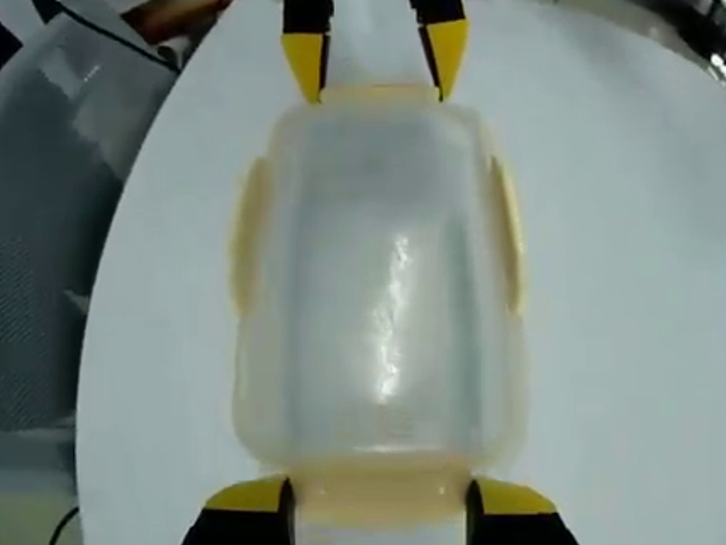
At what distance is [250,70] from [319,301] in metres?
0.28

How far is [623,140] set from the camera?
0.885 ft

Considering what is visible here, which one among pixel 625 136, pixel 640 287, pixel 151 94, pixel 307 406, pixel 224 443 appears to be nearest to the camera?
pixel 307 406

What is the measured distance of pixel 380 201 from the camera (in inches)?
8.19

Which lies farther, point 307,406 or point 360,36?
point 360,36

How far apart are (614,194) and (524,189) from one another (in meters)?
0.09

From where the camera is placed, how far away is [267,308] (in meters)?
0.18

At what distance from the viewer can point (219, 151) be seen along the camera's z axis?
0.27 m

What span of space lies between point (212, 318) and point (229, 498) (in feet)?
0.48

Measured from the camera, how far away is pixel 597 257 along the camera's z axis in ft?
0.71

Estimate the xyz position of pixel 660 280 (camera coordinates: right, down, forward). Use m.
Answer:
(0.230, -0.003, 0.209)

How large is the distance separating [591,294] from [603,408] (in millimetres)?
76

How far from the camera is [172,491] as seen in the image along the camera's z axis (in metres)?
0.17

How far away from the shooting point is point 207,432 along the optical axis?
0.18 m

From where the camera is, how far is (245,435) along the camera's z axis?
17.8 centimetres

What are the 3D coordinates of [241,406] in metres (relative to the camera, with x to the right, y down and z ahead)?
(-0.070, 0.074, 0.186)

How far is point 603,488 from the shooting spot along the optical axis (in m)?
0.15

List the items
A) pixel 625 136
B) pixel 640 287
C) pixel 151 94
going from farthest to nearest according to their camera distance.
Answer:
pixel 151 94, pixel 625 136, pixel 640 287

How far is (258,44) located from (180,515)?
44.7cm

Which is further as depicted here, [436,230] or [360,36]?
[360,36]

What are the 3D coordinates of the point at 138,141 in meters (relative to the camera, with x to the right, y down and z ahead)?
(-0.245, -0.153, 0.322)

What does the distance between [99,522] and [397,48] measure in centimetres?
48.7

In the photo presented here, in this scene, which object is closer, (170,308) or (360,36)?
(170,308)
